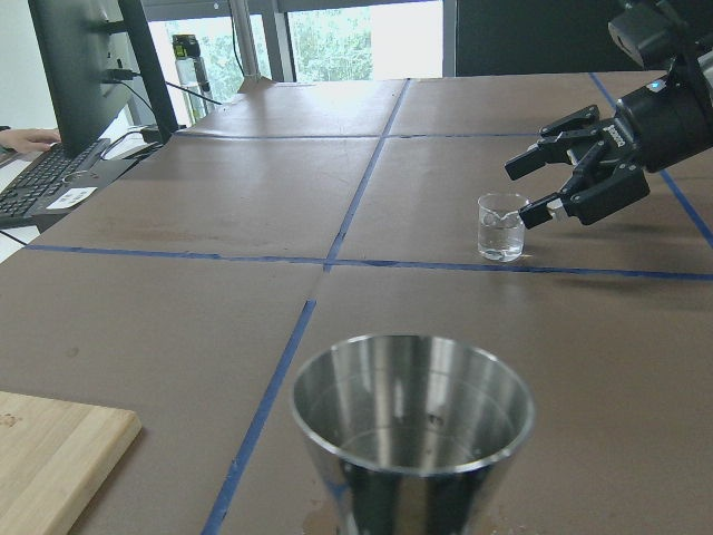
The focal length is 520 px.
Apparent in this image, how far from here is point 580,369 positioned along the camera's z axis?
1.328 ft

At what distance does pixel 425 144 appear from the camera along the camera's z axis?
84.5 cm

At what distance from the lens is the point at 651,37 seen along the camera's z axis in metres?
0.407

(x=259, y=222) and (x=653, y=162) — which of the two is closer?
(x=653, y=162)

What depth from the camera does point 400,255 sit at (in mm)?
567

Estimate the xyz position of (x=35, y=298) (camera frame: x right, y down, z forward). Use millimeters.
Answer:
(-344, 30, 552)

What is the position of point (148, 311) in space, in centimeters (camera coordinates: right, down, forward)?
(-20.7, 4.1, 51.5)

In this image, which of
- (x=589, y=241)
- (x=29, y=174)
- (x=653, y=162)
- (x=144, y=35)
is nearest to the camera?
(x=653, y=162)

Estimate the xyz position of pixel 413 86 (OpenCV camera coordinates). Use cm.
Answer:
(12.7, -41.2, 115.9)

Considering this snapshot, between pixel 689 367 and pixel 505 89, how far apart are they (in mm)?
815

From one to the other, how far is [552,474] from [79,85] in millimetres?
866

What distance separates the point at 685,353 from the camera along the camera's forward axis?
16.11 inches

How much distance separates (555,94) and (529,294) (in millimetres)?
690

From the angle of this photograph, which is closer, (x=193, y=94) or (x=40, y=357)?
(x=40, y=357)

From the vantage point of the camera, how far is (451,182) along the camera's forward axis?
71.7 cm

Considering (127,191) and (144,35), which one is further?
(144,35)

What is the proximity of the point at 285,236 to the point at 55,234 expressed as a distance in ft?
1.027

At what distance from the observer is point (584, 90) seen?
1022 millimetres

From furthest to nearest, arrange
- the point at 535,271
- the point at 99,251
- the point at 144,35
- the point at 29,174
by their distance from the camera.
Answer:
the point at 29,174, the point at 144,35, the point at 99,251, the point at 535,271

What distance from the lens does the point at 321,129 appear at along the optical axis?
0.952 m

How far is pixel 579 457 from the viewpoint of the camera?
34.0 centimetres

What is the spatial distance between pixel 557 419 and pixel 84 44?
35.25 inches

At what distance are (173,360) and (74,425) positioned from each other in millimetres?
96
